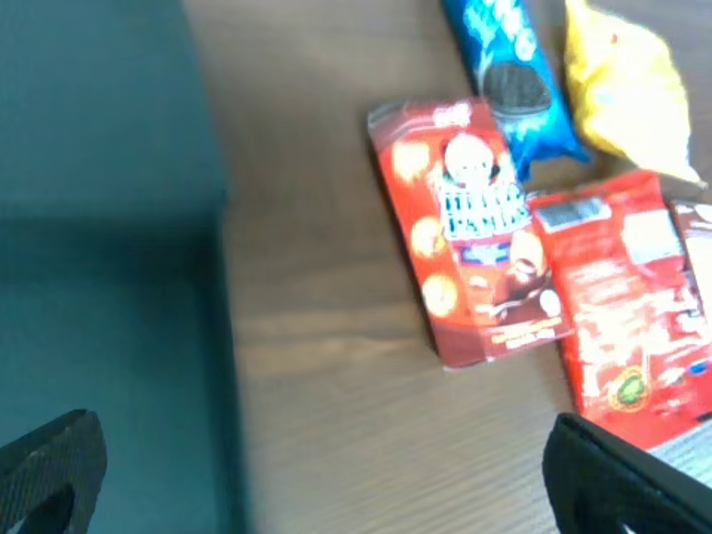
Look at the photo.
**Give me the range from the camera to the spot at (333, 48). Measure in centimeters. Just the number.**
31.2

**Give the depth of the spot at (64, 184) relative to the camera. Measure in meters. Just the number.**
0.225

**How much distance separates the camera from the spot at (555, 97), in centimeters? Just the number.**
32.1

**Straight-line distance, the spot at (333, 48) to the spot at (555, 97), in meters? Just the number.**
0.148

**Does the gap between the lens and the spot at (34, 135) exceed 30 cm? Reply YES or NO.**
NO

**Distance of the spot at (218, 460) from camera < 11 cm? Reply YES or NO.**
NO

